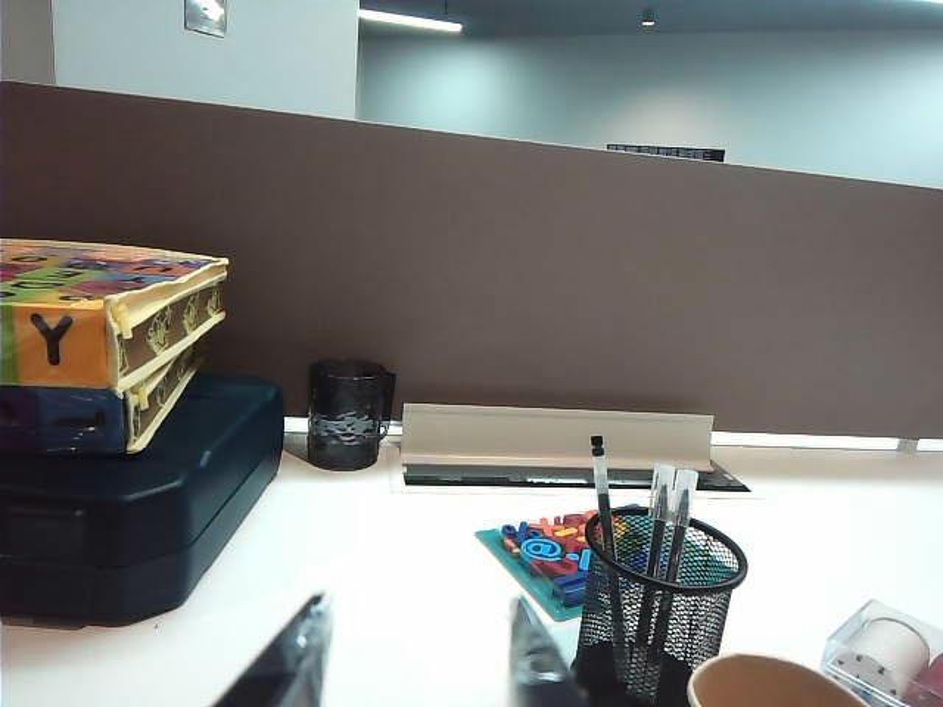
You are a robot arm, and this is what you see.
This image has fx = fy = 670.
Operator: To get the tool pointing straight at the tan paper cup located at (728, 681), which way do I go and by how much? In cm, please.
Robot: right 11.6 / down 19.1
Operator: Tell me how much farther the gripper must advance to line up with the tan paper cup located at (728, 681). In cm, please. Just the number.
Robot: 12.7
